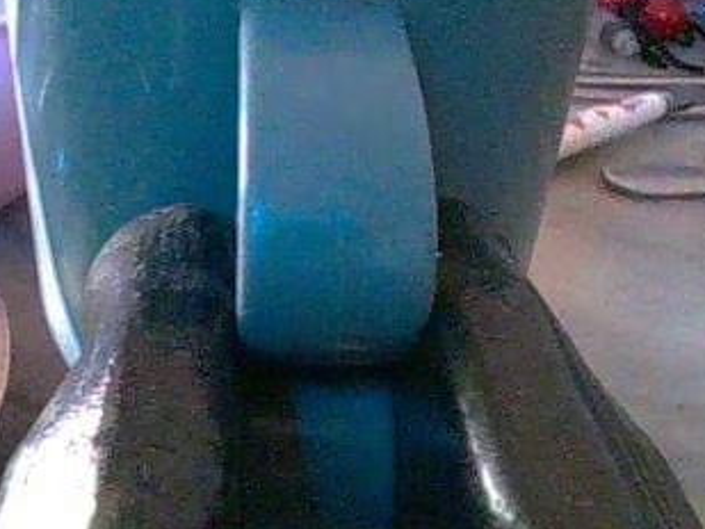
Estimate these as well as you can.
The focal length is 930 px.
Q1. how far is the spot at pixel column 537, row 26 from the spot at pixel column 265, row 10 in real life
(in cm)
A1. My estimate is 3.5 centimetres.

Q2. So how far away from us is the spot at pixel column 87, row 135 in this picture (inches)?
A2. It's 3.9 inches away.

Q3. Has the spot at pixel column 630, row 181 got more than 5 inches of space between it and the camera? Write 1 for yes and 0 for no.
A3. 1

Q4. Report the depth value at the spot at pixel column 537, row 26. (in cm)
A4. 10.2 centimetres or so.

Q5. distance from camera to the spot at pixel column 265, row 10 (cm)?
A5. Its depth is about 8.2 centimetres.

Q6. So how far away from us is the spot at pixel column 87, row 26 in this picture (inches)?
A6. About 3.6 inches.

